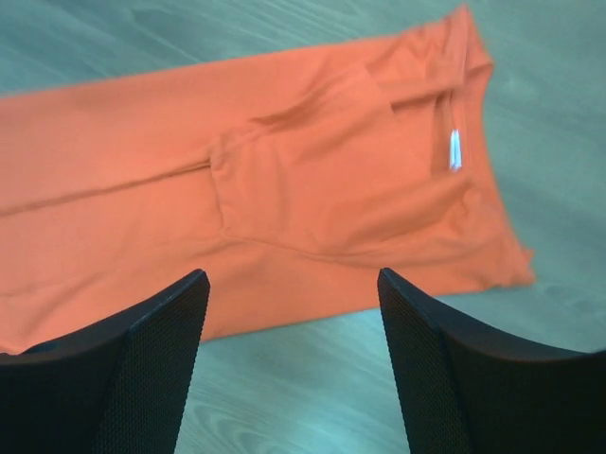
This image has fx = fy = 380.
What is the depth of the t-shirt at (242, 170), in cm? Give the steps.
Real size ≈ 24.2 cm
Edges: (224, 62), (270, 326)
Size in the image = sqrt((270 - 224)^2 + (326 - 62)^2) = 268 px
Distance from the camera = focal length * real size / size in the image = 380 * 24.2 / 268 = 34.3 cm
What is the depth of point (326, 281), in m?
0.310
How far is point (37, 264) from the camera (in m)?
0.318
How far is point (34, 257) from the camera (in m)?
0.319
